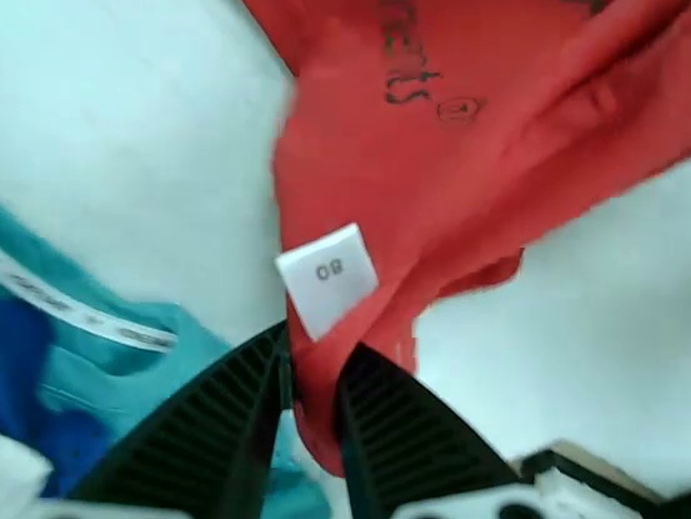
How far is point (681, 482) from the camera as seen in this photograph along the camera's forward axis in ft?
0.816

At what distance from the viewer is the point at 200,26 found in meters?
0.206

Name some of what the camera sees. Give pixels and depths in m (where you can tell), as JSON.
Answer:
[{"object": "white tag", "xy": [328, 277]}, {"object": "teal shirt", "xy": [103, 333], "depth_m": 0.233}]

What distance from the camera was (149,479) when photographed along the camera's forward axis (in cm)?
8.5

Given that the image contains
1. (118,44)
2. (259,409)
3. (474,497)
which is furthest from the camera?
(118,44)

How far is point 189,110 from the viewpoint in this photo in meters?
0.214

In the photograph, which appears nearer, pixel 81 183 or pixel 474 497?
pixel 474 497

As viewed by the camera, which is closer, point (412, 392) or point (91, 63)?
point (412, 392)

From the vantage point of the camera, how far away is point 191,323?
0.745 ft

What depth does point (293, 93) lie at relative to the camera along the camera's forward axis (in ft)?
0.688

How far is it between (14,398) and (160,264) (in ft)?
0.242

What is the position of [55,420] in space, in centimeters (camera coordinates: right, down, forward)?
(-12.1, 6.7, 23.5)

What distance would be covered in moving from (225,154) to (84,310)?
8.7 centimetres

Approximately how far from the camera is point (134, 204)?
0.224m

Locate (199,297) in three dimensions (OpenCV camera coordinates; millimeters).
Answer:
(-61, 16, 234)

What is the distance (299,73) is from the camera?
201 millimetres

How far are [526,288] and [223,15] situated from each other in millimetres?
155
